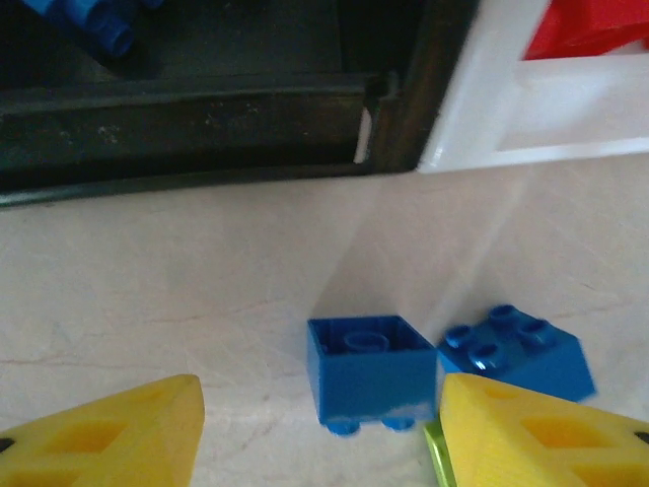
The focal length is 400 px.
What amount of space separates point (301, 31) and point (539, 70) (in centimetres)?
6.6

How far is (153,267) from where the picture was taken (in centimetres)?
12.1

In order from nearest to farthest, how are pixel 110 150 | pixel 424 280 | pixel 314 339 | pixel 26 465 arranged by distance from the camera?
1. pixel 26 465
2. pixel 110 150
3. pixel 314 339
4. pixel 424 280

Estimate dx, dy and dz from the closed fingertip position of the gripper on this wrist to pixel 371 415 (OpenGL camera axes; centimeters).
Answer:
(1.3, -0.9, -1.0)

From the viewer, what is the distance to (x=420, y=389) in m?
0.10

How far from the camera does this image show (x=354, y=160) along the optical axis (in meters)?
0.09

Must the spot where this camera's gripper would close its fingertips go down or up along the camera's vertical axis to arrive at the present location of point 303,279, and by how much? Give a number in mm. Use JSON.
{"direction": "up", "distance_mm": 24}

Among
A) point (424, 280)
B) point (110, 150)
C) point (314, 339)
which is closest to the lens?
point (110, 150)

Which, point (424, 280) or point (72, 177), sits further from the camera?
point (424, 280)

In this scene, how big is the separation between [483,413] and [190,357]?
89 millimetres

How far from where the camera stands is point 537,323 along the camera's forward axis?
0.12 metres

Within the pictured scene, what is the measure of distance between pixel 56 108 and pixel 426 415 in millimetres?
109

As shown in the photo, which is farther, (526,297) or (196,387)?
(526,297)

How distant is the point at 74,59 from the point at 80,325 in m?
0.08

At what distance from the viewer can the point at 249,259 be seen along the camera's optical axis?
125 mm

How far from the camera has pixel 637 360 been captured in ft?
0.49

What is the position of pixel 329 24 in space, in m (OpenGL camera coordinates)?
(0.003, 0.064, -0.116)

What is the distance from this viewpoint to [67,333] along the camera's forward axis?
120 millimetres

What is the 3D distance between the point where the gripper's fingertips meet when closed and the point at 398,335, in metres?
0.04

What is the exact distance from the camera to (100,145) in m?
0.08

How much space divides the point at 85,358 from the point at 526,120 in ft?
0.45

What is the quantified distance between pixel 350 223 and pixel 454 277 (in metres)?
0.04

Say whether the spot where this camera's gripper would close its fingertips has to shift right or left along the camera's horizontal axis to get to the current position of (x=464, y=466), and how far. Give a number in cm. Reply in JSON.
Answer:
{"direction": "right", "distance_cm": 2.9}

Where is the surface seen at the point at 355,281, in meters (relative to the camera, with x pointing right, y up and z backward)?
(0.012, -0.012, -0.130)

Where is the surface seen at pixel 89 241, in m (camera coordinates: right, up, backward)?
(-0.068, 0.001, -0.118)

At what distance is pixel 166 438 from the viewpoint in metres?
0.07

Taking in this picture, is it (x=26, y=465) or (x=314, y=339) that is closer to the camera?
(x=26, y=465)
